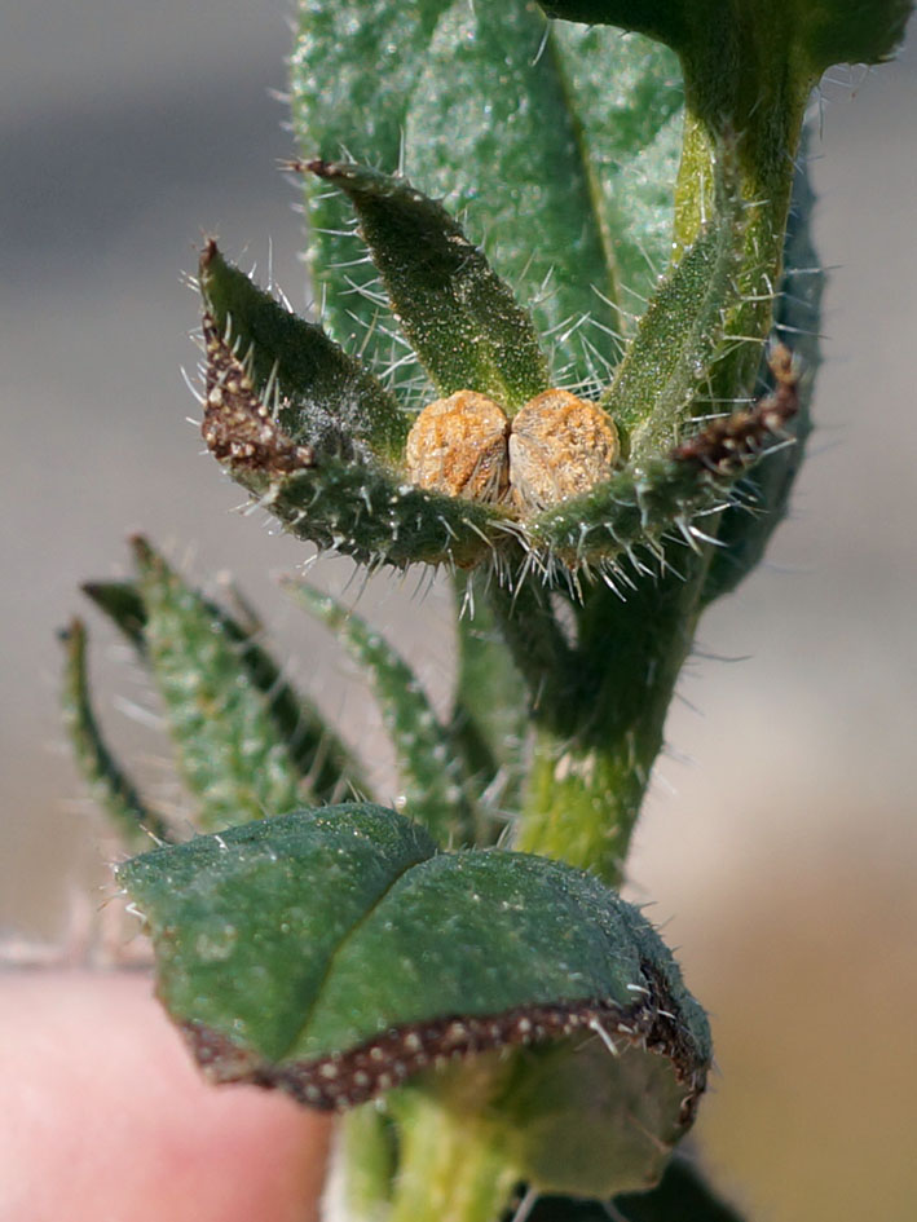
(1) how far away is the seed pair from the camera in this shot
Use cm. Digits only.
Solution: 4.5
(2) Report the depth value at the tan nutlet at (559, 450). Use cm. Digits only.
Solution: 4.4
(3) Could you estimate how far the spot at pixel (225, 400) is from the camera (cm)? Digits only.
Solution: 4.1
